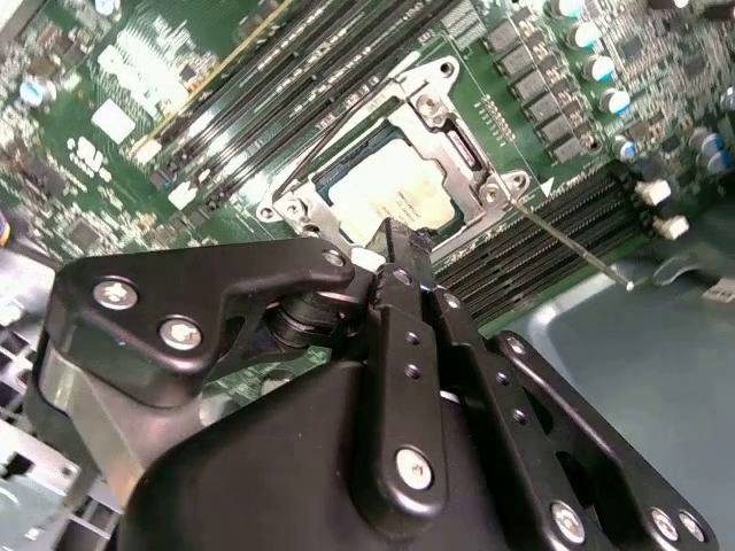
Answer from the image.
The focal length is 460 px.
A string stretched from pixel x=392, y=198 to pixel x=726, y=141 would measure 13.8 cm.
The nearer to the camera, of pixel x=140, y=183 and pixel x=31, y=96, is pixel x=31, y=96.
Pixel x=392, y=198 lies at roughly 18.9 cm from the camera.
From the viewpoint of this photo, pixel x=596, y=87 is 17.4 cm away.
From the viewpoint of this photo, pixel x=726, y=141 is 18.4 cm away.
From the viewpoint of this photo, pixel x=418, y=45 is 16.6 cm away.
In camera coordinates, pixel x=540, y=229 has a depth of 20.1 cm.
